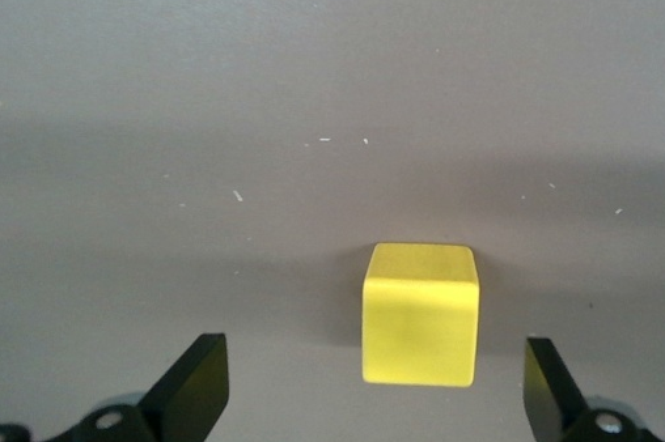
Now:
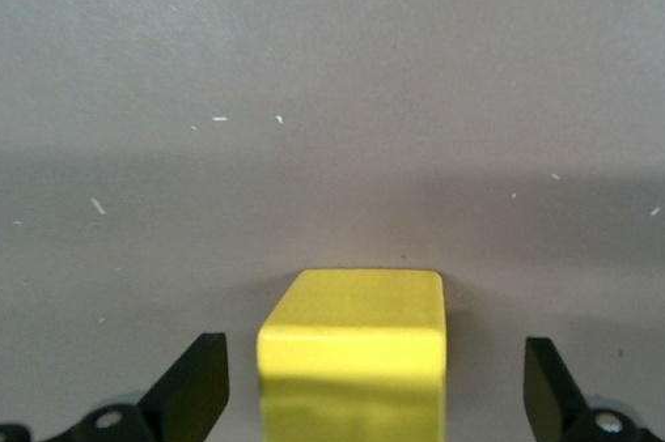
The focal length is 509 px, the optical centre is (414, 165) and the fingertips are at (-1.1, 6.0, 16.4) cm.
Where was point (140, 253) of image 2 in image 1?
[265, 228]
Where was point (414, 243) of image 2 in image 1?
[453, 224]
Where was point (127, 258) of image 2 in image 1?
[256, 231]
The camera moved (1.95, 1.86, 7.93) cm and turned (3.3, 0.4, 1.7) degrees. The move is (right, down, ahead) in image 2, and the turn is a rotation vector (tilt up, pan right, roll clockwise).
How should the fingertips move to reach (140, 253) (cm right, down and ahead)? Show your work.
Match in image 1: (265, 228)
Lens distortion: small
Corrected for the turn = (265, 228) rotated by (-3.3, -0.4, -1.7) degrees = (262, 263)
Parallax in x = 262 - 140 = 122 px
Pixels from centre = 262 - 414 = -152 px
Depth = (focal length * move right - pixels from centre * move ahead) / parallax = (509 * 1.95 - (-152) * 7.93) / 122 = (992.55 - (-1205.36)) / 122 = 2197.91 / 122 = 18.0 cm
Right of the camera = (x - centre x) * depth / focal length = (140 - 414) * 18.0 / 509 = -9.7 cm
Down from the camera = (y - centre y) * depth / focal length = (253 - 165) * 18.0 / 509 = 3.1 cm
From the fingertips = (right, down, depth) - fingertips = (-9.7, 3.1, 18.0) - (-1.1, 6.0, 16.4) = (-8.6, -2.9, 1.6) cm
Between the fingers? no
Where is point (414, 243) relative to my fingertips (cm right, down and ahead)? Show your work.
Match in image 1: (453, 224)
Lens distortion: small
Corrected for the turn = (453, 224) rotated by (-3.3, -0.4, -1.7) degrees = (452, 253)
Parallax in x = 452 - 414 = 38 px
Pixels from centre = 452 - 414 = 38 px
Depth = (focal length * move right - pixels from centre * move ahead) / parallax = (509 * 1.95 - 38 * 7.93) / 38 = (992.55 - 301.34) / 38 = 691.21 / 38 = 18.2 cm
Right of the camera = (x - centre x) * depth / focal length = (414 - 414) * 18.2 / 509 = 0.0 cm
Down from the camera = (y - centre y) * depth / focal length = (243 - 165) * 18.2 / 509 = 2.8 cm
From the fingertips = (right, down, depth) - fingertips = (0.0, 2.8, 18.2) - (-1.1, 6.0, 16.4) = (1.1, -3.2, 1.8) cm
Between the fingers? no
